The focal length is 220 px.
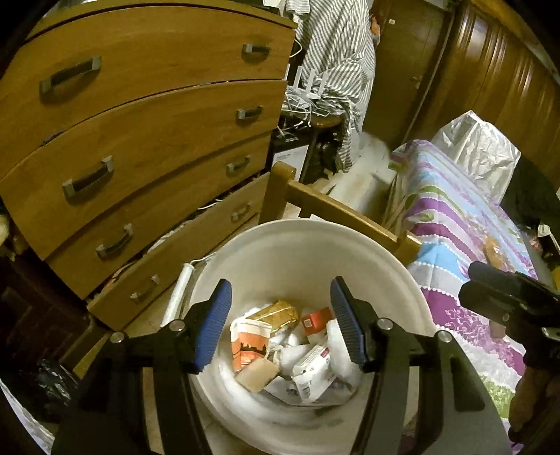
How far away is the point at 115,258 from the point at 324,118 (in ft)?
3.364

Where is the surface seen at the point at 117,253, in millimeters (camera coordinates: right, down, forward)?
(-393, 51, 401)

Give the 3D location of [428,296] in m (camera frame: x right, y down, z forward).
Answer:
(0.218, 0.095, 0.255)

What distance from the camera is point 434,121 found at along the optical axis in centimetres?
142.5

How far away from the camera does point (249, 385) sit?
0.234 meters

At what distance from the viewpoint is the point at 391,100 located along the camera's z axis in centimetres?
187.1

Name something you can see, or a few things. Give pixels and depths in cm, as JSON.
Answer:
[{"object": "white bin", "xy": [308, 252], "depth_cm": 26.7}]

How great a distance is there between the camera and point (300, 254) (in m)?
0.269

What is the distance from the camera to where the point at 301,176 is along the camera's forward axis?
1.060 m

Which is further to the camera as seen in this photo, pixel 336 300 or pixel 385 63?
pixel 385 63

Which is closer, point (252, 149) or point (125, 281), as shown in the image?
point (125, 281)

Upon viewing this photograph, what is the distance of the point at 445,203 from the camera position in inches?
17.49

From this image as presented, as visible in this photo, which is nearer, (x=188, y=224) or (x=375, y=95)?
(x=188, y=224)

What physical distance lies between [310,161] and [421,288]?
89.6 centimetres

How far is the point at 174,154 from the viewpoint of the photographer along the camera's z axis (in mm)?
407

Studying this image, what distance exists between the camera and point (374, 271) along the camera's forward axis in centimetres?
24.6

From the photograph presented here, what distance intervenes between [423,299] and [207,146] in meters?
0.534

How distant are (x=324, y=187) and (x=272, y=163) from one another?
530mm
